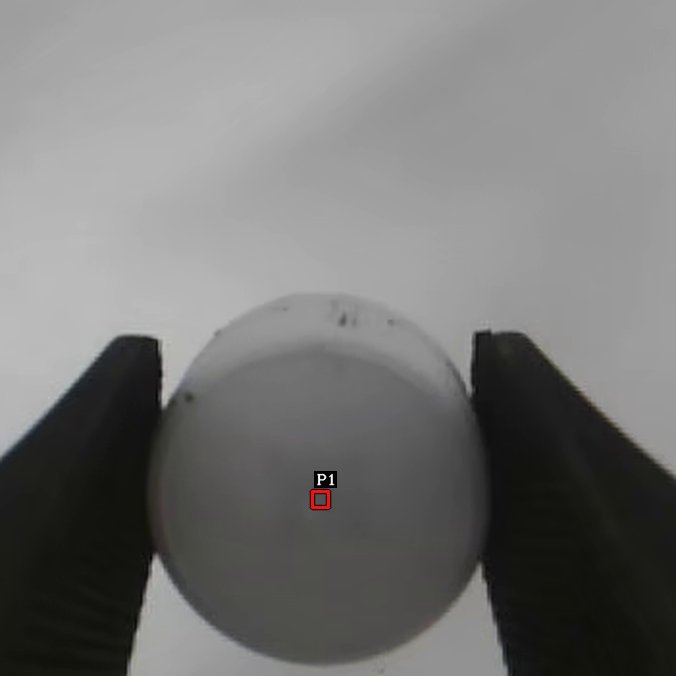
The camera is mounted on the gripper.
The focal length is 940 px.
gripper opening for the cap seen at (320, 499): 38 mm
